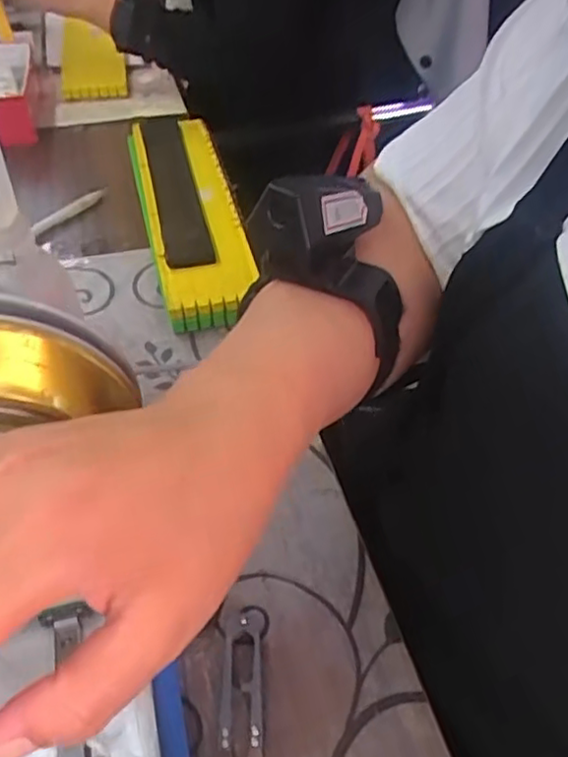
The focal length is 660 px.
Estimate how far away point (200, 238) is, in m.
0.621
